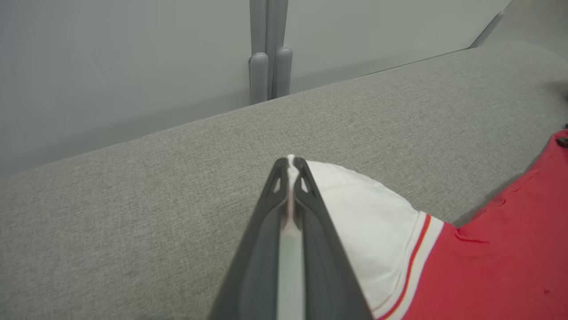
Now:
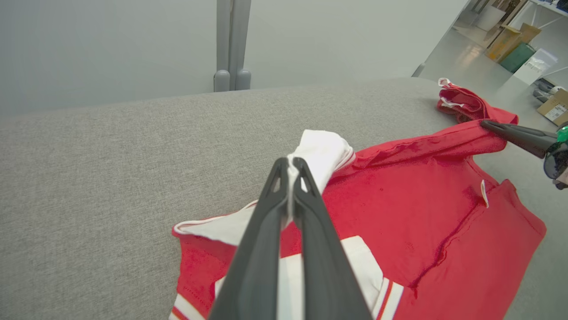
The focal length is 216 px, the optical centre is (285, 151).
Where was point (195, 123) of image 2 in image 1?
[252, 180]
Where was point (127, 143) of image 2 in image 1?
[160, 236]
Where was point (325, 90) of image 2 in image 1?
[417, 85]
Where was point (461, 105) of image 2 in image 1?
out of view
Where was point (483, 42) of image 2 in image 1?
out of view
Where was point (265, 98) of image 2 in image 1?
[339, 115]
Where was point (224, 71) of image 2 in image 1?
[261, 54]
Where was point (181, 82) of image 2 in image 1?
[211, 75]
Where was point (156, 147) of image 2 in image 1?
[204, 241]
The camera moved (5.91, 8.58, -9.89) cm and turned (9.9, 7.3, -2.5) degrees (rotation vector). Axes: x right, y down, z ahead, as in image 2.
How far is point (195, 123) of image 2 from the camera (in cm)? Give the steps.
Same point in image 1: (252, 180)
Lens distortion: small
Corrected for the turn = (252, 180) rotated by (-9.9, -7.3, 2.5) degrees = (219, 219)
Disparity in y = 219 - 123 = 96 px
Pixels from centre = 219 - 151 = 68 px
Depth = (focal length × move down - pixels from centre × move ahead) / disparity = (216 × 8.58 - 68 × (-9.89)) / 96 = (1853.28 - (-672.52)) / 96 = 2525.8 / 96 = 26.3 cm
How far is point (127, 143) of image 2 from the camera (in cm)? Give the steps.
Same point in image 1: (160, 236)
Lens distortion: small
Corrected for the turn = (160, 236) rotated by (-9.9, -7.3, 2.5) degrees = (100, 286)
Disparity in y = 286 - 143 = 143 px
Pixels from centre = 286 - 151 = 135 px
Depth = (focal length × move down - pixels from centre × move ahead) / disparity = (216 × 8.58 - 135 × (-9.89)) / 143 = (1853.28 - (-1335.15)) / 143 = 3188.43 / 143 = 22.3 cm
